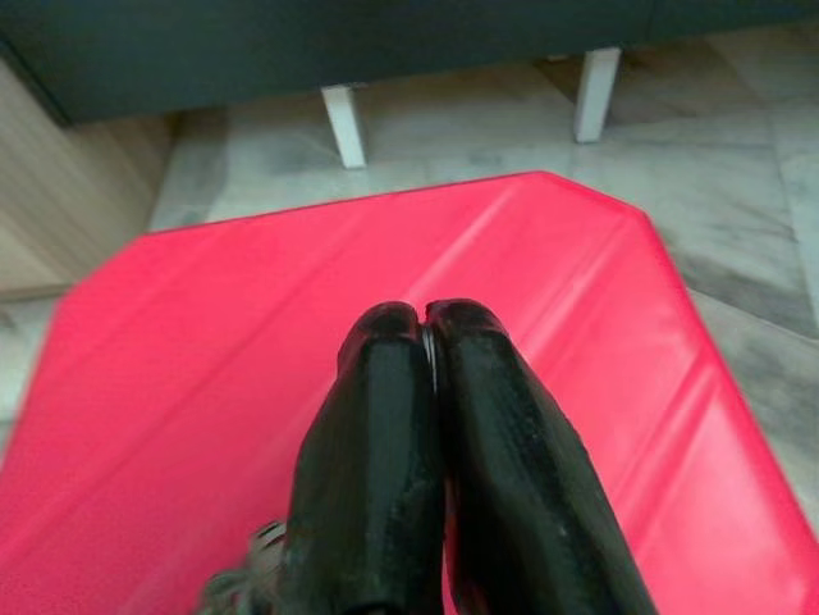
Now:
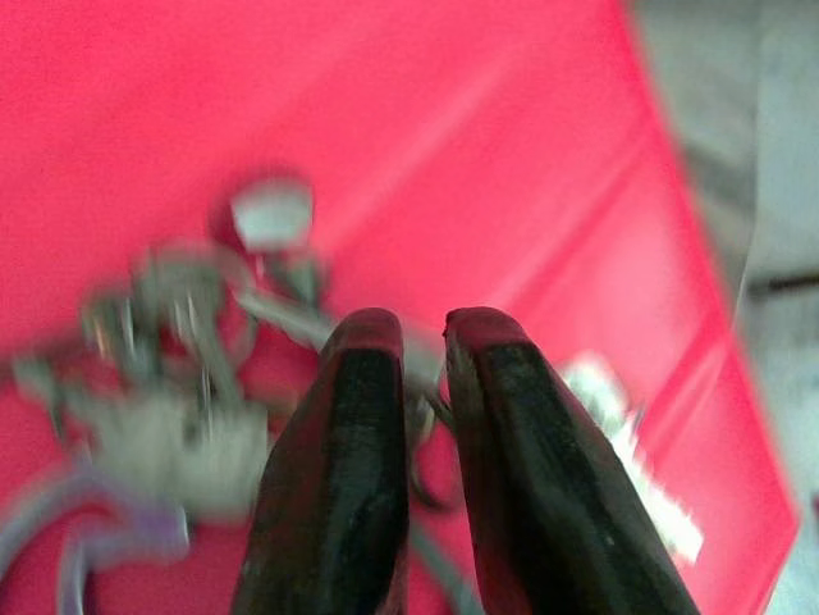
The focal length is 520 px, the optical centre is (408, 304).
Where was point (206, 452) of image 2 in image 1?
out of view
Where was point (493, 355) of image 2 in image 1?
on the gripper
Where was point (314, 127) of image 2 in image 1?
hidden
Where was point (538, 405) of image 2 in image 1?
on the gripper
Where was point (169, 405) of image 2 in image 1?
out of view
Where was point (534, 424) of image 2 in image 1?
on the gripper
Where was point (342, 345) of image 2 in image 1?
on the gripper
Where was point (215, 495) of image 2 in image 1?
out of view
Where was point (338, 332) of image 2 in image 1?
on the gripper
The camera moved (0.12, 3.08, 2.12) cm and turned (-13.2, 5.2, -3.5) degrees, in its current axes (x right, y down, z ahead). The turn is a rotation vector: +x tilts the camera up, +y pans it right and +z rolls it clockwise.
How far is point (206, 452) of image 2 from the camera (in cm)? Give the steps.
In image 1: out of view, so can't triangulate
Estimated depth ≈ 10.8 cm
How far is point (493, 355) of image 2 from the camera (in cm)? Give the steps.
In image 1: it moves with the camera, so can't triangulate
Estimated depth ≈ 7.1 cm
